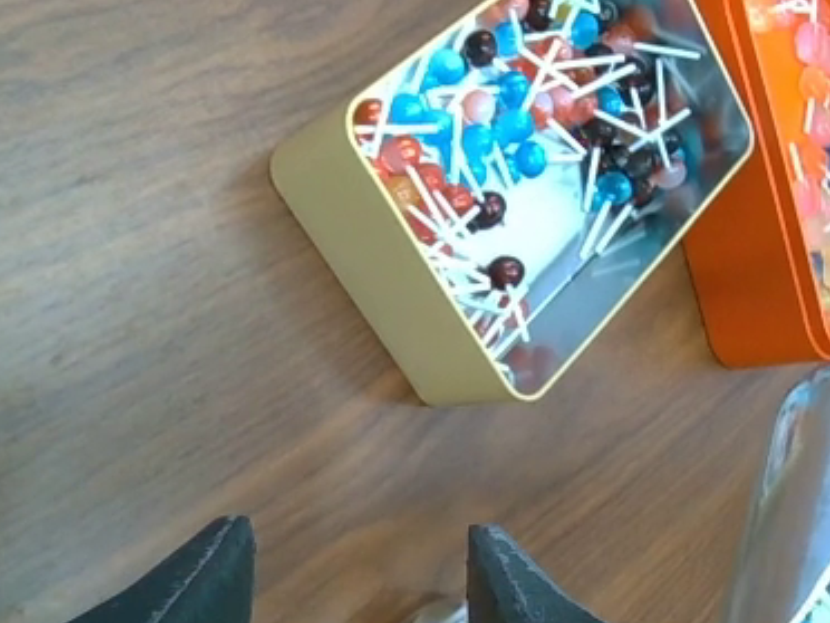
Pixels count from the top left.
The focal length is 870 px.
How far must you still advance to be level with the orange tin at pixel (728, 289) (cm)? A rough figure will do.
23

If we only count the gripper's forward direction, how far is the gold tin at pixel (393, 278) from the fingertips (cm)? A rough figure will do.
14

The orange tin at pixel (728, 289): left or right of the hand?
right

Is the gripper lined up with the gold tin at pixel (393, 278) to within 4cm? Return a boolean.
False

